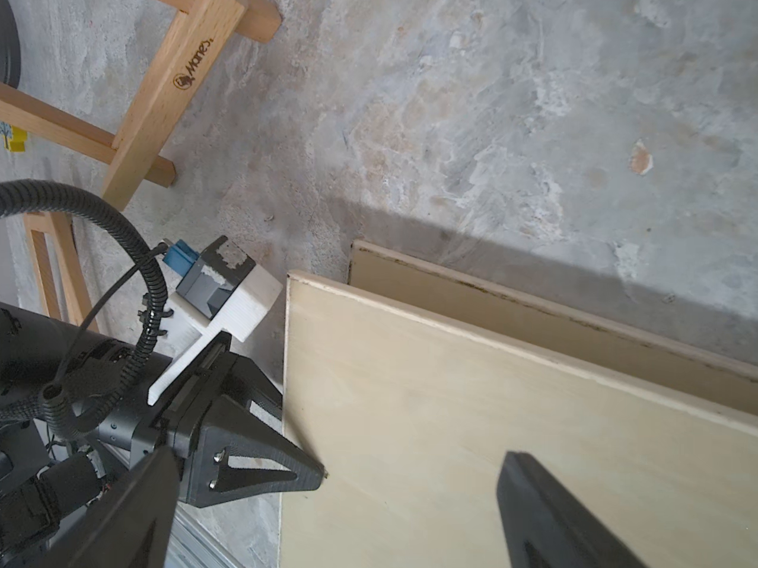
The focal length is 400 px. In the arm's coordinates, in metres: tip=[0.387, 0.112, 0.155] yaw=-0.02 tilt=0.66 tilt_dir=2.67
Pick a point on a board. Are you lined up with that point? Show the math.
Board: pixel (413, 393)
Going straight down, the gripper lands at: (493, 300)
Offset right in the image ≈ -0.030 m
Offset up in the image ≈ -0.047 m
Image right, in the arm's axes = (cos(yaw), sin(yaw)) = (cos(-0.02), sin(-0.02)) = (1.000, -0.020)
Image up, in the arm's axes = (-sin(yaw), cos(yaw)) = (0.020, 1.000)
Move = offset right × image right + offset up × image up = -0.030 × (1.000, -0.020) + (-0.047) × (0.020, 1.000) = (-0.031, -0.046) m
Target = tip + move = (0.387, 0.112) + (-0.031, -0.046) = (0.356, 0.066) m
Distance to move = √((-0.031)² + (-0.046)²) = 0.055 m
Lined up (within 0.02 m)? 0.055 ≥ 0.02, so no
